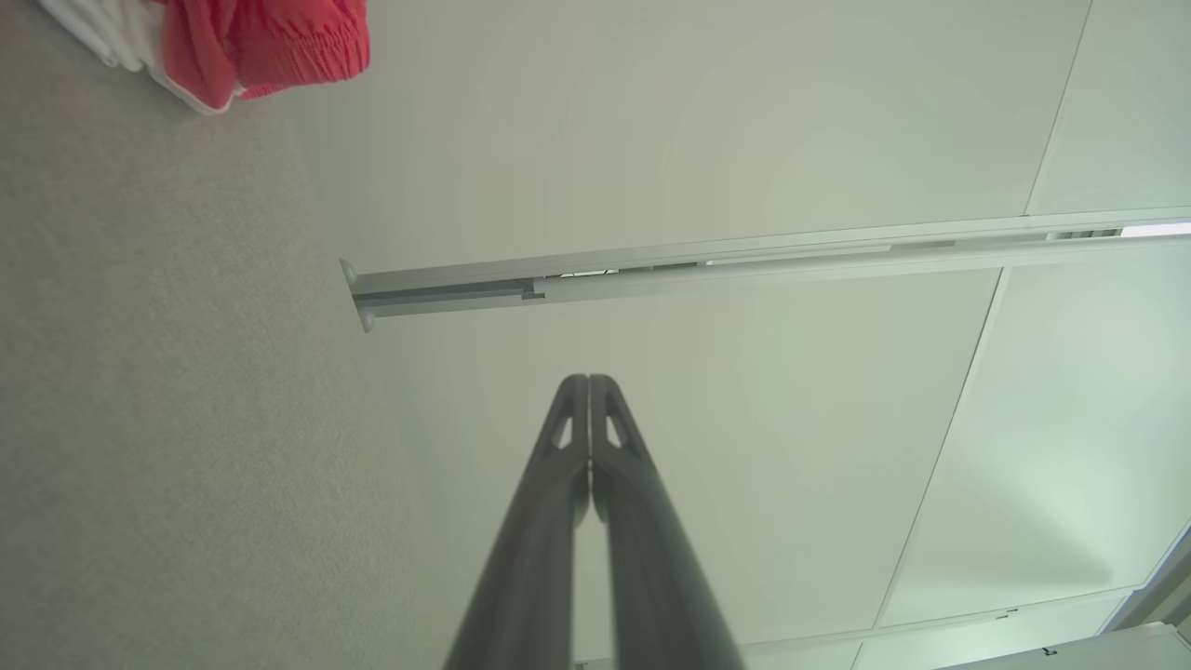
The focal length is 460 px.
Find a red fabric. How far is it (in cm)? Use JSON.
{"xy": [274, 45], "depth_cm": 15.9}
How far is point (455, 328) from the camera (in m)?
0.683
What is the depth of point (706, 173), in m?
0.570
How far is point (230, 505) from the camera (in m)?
0.203
